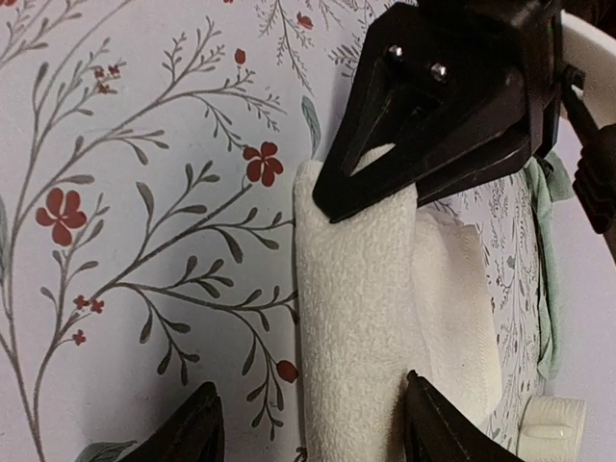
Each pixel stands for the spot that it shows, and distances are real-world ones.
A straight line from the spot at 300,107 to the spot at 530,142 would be 10.1 cm long.
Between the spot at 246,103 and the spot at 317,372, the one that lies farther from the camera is the spot at 246,103.
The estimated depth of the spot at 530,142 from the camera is 10.2 cm.
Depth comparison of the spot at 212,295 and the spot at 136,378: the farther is the spot at 212,295.
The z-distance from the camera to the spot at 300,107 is 14.6 cm.
